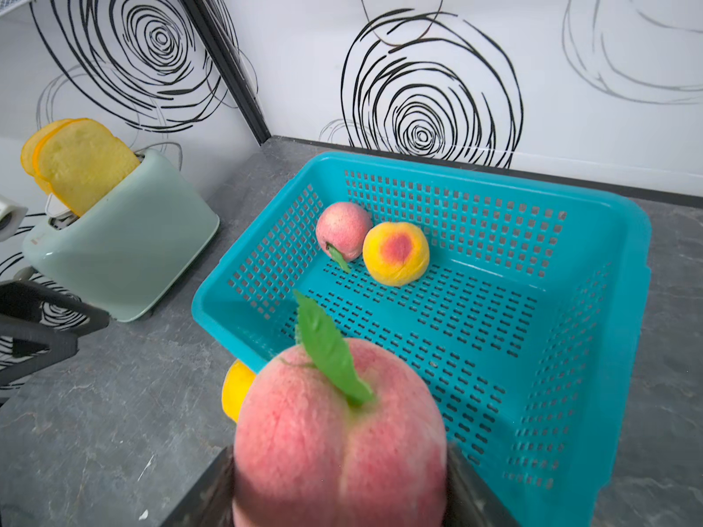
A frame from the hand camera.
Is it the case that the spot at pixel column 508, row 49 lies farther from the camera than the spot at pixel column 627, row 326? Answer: yep
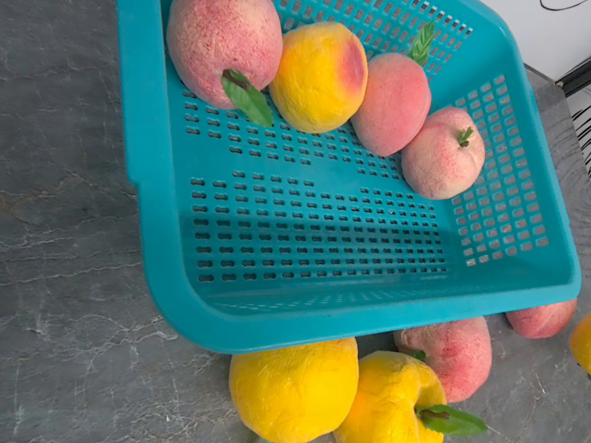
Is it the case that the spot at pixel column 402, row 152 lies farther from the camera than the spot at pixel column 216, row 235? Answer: yep
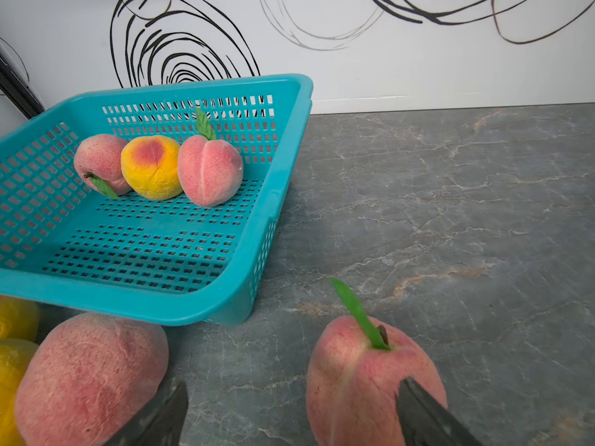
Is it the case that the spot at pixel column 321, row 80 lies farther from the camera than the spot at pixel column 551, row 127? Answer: yep
